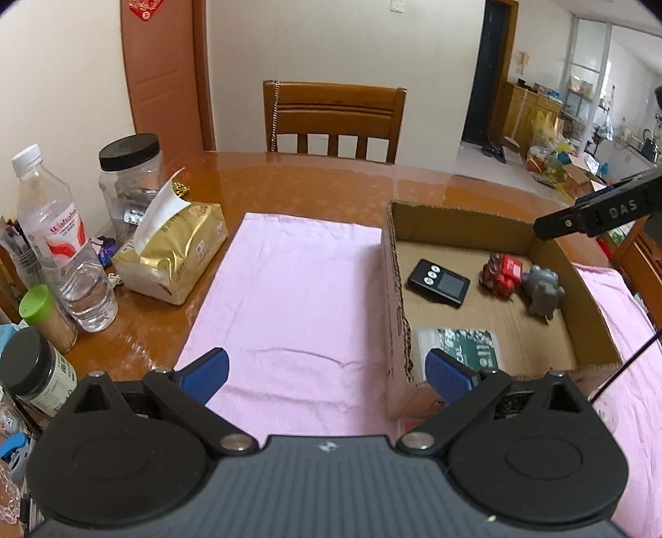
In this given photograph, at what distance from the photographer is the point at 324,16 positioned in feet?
4.454

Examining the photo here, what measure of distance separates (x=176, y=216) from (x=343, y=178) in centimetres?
31.7

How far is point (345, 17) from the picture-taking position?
1353 mm

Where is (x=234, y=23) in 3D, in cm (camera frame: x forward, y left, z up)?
(139.4, 59.6, 163.0)

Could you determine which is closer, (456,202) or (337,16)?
(456,202)

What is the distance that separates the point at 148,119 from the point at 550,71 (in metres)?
4.337

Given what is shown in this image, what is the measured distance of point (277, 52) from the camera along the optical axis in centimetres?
155.1

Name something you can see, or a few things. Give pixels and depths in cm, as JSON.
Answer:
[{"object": "bench", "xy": [323, 182], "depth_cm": 53.1}, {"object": "pink cloth", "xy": [290, 298], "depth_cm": 33.8}, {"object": "green packet", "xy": [459, 348], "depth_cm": 23.7}, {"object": "whole cardboard box", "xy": [391, 265], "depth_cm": 29.6}, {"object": "black timer", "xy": [439, 282], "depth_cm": 33.2}]

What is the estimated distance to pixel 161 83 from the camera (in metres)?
1.264

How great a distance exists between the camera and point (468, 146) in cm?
298.9

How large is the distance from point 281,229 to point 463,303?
26.0 centimetres

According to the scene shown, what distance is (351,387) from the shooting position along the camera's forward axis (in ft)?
0.875

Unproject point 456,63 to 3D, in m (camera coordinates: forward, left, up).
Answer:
(1.471, -0.816, 1.364)

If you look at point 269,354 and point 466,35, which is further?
point 466,35

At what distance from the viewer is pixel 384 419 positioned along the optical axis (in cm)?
24.6

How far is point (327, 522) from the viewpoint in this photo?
0.128ft

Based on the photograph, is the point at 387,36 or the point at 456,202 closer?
the point at 456,202

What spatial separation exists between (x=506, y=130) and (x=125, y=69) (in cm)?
375.9
